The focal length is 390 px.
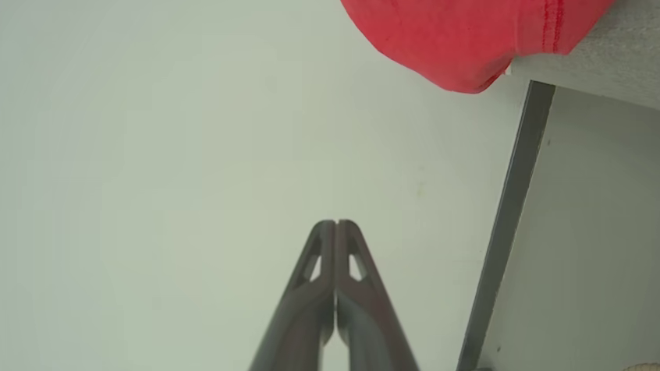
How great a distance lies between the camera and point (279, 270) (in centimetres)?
69.4

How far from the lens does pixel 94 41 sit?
1.694 feet

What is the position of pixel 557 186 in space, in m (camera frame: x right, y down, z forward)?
(0.385, 0.001, 0.627)

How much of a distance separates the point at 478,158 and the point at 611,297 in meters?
0.295

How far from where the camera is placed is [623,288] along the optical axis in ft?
1.612

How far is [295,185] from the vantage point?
0.634m

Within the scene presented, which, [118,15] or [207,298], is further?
[207,298]

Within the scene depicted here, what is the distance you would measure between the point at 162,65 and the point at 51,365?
1.961ft

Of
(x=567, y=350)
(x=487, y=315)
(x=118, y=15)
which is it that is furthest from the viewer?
(x=487, y=315)

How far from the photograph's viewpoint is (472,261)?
2.459 ft

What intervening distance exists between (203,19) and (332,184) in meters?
0.295

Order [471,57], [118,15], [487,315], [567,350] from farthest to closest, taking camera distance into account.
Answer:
[487,315], [567,350], [118,15], [471,57]

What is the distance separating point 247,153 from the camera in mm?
603

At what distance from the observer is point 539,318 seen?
0.662m

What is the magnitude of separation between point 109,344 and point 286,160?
0.484 meters

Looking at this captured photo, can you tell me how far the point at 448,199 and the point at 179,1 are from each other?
50.8cm

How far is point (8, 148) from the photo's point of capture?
0.545 meters

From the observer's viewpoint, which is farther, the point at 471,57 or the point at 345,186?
the point at 345,186

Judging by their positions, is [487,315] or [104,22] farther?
[487,315]

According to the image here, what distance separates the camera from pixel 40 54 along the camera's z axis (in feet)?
1.676

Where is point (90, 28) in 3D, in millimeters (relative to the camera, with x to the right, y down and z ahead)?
(-300, -197, 510)

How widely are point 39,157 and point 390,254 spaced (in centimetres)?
57.2

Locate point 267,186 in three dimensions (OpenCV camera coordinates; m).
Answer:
(-0.100, 0.003, 0.628)
